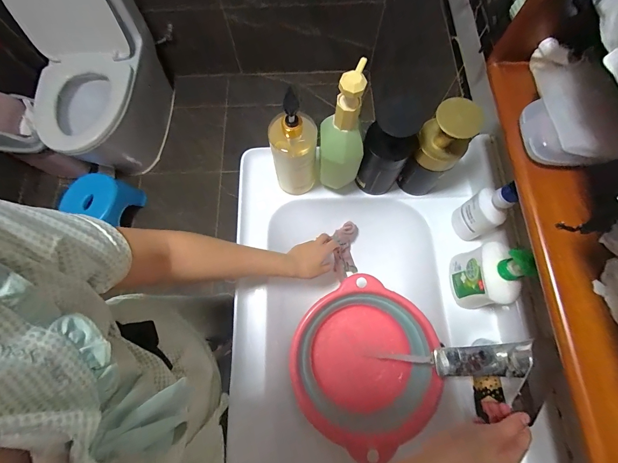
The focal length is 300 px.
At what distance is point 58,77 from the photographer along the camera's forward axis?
1322 mm

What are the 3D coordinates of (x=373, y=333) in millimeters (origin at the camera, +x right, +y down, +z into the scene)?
(137, 217, 641)

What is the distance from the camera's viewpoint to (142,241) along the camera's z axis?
0.358 meters

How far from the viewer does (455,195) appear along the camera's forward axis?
603mm

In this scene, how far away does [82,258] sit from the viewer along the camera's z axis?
0.834 feet

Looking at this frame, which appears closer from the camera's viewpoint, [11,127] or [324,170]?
[324,170]

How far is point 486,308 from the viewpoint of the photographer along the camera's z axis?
548mm

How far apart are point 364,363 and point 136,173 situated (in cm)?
138.5

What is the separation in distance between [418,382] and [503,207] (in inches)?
13.55

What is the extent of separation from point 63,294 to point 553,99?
497 millimetres

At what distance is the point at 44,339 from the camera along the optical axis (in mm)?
216

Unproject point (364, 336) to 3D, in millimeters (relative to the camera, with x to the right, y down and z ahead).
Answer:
(119, 223, 642)

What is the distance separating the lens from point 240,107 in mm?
1688

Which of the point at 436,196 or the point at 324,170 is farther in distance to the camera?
the point at 436,196

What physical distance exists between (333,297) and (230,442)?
292mm

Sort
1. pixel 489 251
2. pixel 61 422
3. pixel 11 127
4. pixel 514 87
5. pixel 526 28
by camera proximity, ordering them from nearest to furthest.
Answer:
pixel 61 422 < pixel 526 28 < pixel 514 87 < pixel 489 251 < pixel 11 127

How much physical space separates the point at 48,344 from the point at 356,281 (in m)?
0.456

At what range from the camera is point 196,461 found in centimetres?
40.7

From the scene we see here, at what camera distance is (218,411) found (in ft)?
1.508

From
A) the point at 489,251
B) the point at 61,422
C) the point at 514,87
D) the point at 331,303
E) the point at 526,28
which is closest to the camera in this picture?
the point at 61,422

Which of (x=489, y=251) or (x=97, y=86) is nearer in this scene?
(x=489, y=251)

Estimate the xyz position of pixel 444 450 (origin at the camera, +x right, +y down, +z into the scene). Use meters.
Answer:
(0.144, 0.232, 0.322)

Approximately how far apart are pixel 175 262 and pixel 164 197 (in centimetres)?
134.8
